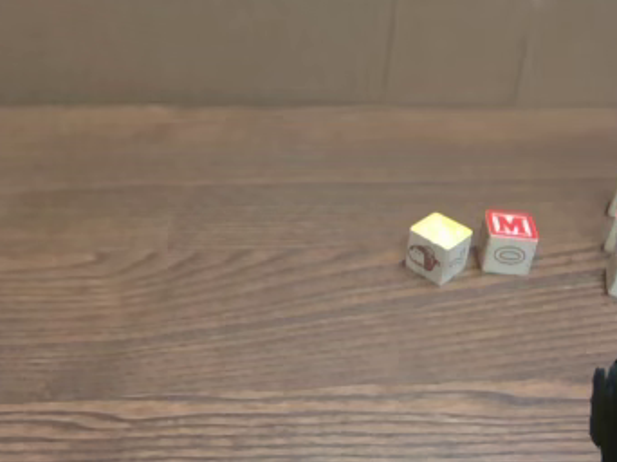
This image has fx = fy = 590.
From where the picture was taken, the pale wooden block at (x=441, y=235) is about 37.4 cm away.
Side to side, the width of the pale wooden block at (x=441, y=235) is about 4.2 cm.
